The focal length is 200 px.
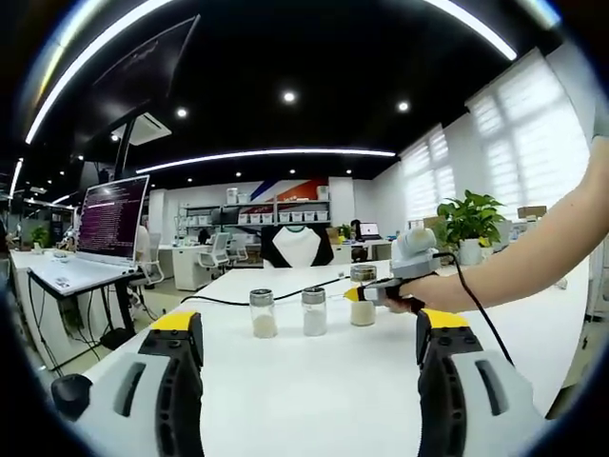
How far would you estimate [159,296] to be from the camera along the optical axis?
2.330 metres

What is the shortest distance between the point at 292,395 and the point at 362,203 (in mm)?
5732

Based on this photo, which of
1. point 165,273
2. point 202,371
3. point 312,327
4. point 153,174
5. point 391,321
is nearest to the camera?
point 202,371

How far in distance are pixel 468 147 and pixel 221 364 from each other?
10.681 feet

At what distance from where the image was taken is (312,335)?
33.5 cm

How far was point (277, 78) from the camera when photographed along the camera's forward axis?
6.688 feet

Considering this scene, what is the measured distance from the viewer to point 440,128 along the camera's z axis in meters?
2.564

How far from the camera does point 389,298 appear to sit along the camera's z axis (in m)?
0.292

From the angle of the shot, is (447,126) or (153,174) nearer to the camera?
(447,126)

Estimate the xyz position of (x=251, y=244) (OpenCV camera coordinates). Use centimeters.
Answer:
(-151.4, 45.8, 488.7)

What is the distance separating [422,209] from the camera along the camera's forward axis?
3.422 metres

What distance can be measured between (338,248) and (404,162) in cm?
262.4

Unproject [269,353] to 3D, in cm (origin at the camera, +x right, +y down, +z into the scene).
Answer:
(-6.8, 20.7, 27.2)

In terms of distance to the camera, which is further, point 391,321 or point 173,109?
point 173,109

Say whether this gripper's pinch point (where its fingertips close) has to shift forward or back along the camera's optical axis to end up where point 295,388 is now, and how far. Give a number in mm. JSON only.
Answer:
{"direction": "forward", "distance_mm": 63}

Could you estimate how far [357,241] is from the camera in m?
3.229

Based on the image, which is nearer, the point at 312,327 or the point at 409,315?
the point at 312,327

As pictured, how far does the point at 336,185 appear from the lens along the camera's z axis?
17.831 ft

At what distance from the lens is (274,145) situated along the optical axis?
3.995 meters

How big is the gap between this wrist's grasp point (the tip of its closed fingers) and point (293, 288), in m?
0.596

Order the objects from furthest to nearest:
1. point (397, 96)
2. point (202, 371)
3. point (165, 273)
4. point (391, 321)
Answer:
1. point (165, 273)
2. point (397, 96)
3. point (391, 321)
4. point (202, 371)

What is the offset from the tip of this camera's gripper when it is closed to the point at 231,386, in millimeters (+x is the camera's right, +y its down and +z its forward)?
(-100, 154, 55)

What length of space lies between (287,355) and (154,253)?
227.6cm

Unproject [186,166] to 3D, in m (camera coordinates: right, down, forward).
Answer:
(-3.264, -1.567, 4.337)

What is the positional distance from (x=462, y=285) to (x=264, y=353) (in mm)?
309

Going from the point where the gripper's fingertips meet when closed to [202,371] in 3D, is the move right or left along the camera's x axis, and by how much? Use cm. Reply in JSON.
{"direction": "left", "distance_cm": 15.4}

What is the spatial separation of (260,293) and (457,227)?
0.895m
